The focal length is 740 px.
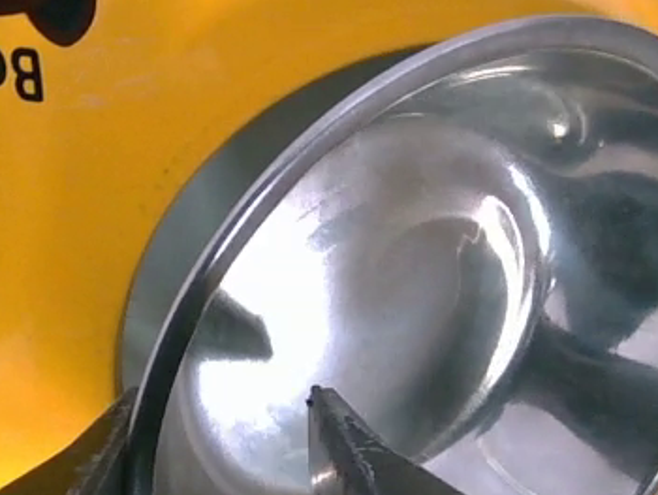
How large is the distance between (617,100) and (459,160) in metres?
0.03

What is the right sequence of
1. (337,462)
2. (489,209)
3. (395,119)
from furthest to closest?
(489,209) → (395,119) → (337,462)

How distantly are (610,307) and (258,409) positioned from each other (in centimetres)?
8.8

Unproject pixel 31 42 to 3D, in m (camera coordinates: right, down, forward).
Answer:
(-0.049, -0.034, 0.118)

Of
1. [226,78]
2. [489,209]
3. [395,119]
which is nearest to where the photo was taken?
[226,78]

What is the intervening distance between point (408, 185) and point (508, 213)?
0.03m

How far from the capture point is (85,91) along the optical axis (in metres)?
0.12

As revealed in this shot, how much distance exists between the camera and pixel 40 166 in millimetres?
125

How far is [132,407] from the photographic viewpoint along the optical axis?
12.5 centimetres

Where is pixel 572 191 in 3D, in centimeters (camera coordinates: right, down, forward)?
(5.4, -1.2, 17.4)

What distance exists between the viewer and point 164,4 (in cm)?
12.2

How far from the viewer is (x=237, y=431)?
16.4cm

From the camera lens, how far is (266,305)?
16.1 cm

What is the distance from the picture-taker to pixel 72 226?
130mm

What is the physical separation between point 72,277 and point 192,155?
32 mm

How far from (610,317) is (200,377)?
0.10 m

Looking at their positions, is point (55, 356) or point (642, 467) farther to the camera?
point (642, 467)

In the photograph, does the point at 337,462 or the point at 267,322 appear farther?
the point at 267,322

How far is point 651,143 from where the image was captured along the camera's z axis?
16.1 centimetres

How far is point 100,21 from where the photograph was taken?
12.0 centimetres

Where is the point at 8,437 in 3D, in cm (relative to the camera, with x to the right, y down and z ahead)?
(-6.6, 3.9, 14.1)

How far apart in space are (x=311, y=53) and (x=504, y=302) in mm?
87

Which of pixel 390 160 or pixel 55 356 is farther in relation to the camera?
pixel 390 160
